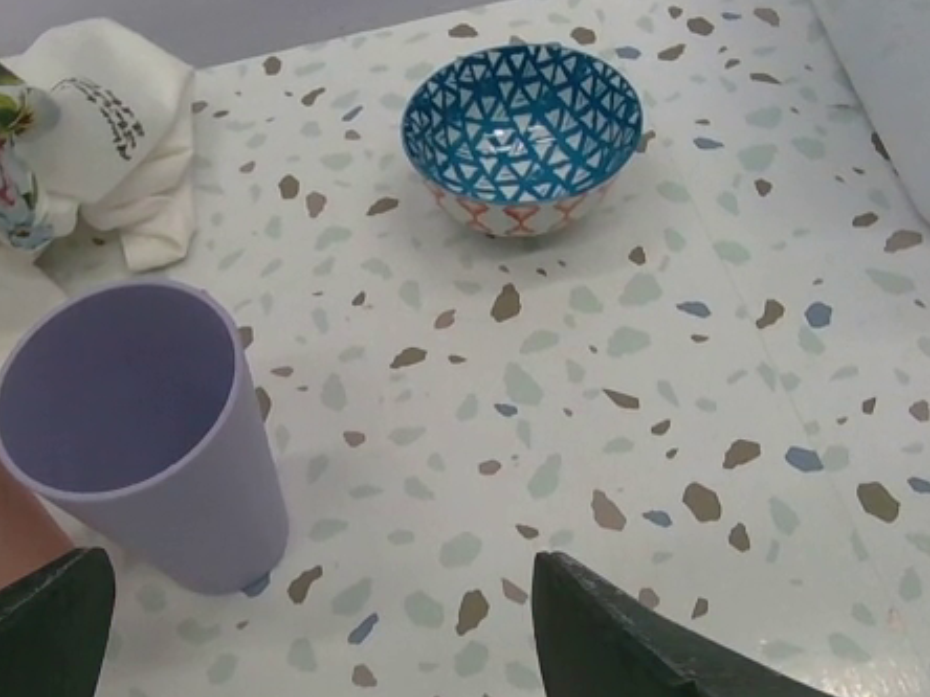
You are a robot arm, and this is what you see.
Input: Is the small blue triangle-patterned bowl at (x=522, y=132) past the 80 centimetres mark from the gripper's fingertips when measured in a straight line? Answer yes or no.
Output: No.
Input: Which sideways direction is away from the purple cup for the gripper, left or right?
Output: Right.
Input: Looking from the small blue triangle-patterned bowl at (x=522, y=132) in the image, is the purple cup up or down?
Output: Down.
